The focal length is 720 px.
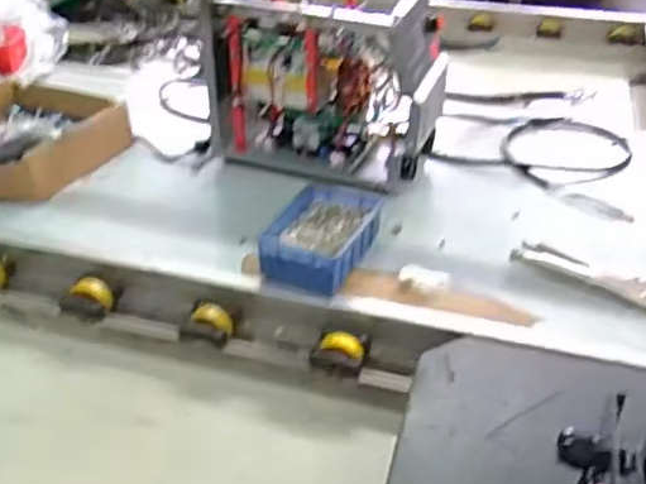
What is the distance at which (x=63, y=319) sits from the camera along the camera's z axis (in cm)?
80.6

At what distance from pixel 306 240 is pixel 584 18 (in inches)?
46.17

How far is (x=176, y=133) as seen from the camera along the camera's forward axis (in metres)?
1.432

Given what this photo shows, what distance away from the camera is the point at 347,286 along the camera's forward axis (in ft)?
2.558

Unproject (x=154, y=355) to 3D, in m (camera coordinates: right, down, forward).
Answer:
(-0.182, 0.123, 0.772)

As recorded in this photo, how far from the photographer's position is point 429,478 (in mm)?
573

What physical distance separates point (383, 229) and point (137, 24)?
3.627 ft

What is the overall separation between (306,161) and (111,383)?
0.395m

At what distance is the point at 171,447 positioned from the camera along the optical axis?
706 mm

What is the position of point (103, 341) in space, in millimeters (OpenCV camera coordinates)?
(-245, 111, 791)

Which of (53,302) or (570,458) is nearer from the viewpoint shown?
(570,458)

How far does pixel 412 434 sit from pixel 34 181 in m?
0.570

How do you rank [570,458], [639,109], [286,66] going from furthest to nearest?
1. [639,109]
2. [286,66]
3. [570,458]

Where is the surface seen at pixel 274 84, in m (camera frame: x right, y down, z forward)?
(-0.062, -0.204, 0.929)

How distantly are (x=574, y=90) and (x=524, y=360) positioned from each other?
0.920 metres

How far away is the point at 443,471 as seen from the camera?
0.578 m

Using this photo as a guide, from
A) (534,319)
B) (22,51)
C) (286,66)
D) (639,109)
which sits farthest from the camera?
(639,109)

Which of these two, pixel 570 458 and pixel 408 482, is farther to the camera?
pixel 408 482

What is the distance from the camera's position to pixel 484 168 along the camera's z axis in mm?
1020

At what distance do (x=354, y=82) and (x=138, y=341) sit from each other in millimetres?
406

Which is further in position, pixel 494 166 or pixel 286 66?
pixel 494 166

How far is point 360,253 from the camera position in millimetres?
810

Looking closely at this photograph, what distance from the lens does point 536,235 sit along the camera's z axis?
2.850ft
